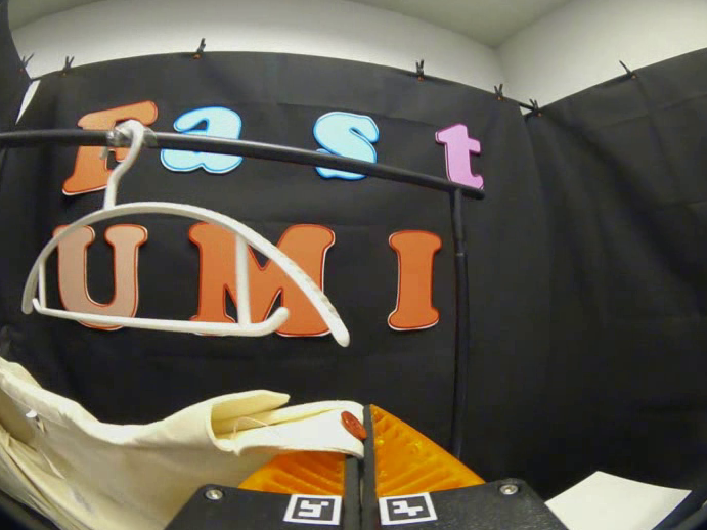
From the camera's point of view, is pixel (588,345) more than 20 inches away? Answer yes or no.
Yes.

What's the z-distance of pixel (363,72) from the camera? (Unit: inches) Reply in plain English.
It's roughly 39 inches from the lens.

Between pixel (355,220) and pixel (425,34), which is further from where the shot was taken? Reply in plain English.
Pixel (425,34) lies farther out.

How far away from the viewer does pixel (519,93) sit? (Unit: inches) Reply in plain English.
I'd say 68 inches.

